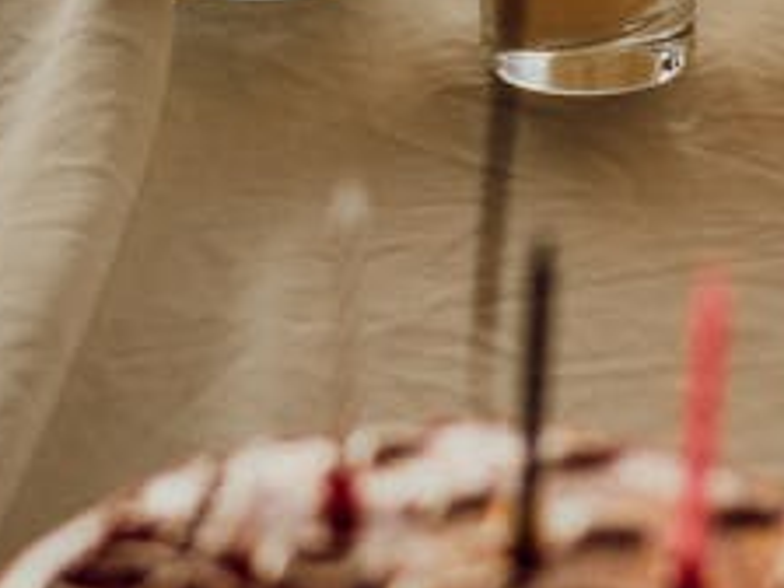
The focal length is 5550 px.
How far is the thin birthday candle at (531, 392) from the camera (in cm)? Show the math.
Endpoints: (542, 239), (522, 587)
Actual span ~ 5.9 cm
Span in pixels = sqrt((542 - 522)**2 + (587 - 239)**2) = 349 px
Depth = focal length * actual span / span in pixels = 5550 * 5.9 / 349 = 93.8 cm
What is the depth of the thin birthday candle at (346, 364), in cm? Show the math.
Endpoints: (348, 185), (344, 544)
Actual span ~ 6.3 cm
Span in pixels = sqrt((348 - 344)**2 + (544 - 185)**2) = 359 px
Depth = focal length * actual span / span in pixels = 5550 * 6.3 / 359 = 97.4 cm
